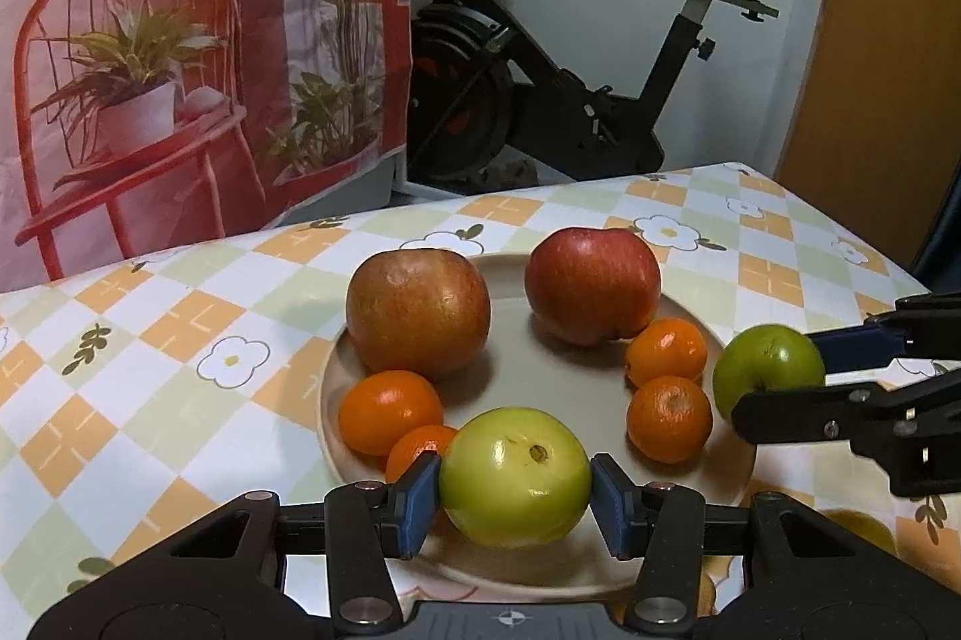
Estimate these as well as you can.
Q1. How far should the jaws open to grab the brown fruit @ (416, 307)?
A1. approximately 6.4cm

Q2. Which of the two, the exercise bike or the brown fruit @ (416, 307), is further from the camera?
A2. the exercise bike

Q3. Let me know the depth of the beige plate.
A3. approximately 25.0cm

